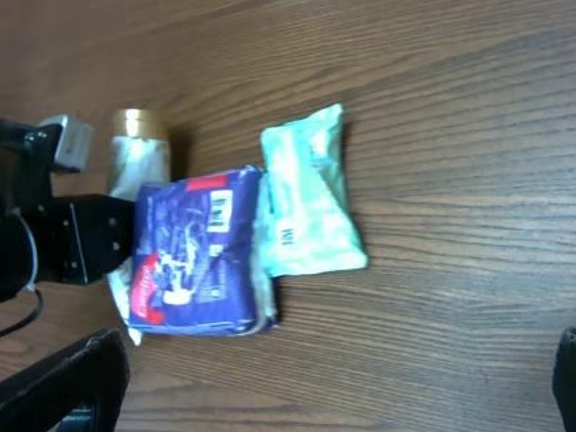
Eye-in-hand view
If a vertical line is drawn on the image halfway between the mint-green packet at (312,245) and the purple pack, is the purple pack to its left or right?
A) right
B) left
B) left
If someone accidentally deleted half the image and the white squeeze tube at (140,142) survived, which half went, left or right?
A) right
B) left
A) right
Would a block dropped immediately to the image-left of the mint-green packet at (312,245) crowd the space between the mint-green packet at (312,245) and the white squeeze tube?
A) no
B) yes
B) yes
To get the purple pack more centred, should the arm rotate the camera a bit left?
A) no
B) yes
B) yes
